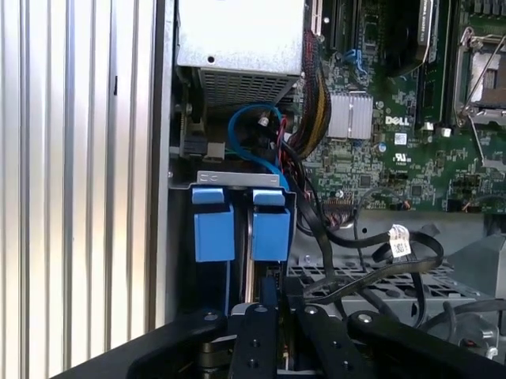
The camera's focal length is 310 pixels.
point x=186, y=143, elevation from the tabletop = 14.6 centimeters
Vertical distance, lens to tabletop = 32.8 centimeters
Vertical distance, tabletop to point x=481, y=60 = 3.9 centimeters
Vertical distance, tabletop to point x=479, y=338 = 16.5 centimeters
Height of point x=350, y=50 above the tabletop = 4.4 centimeters
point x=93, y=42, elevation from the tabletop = 0.0 centimeters
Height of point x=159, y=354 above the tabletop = 24.0 centimeters
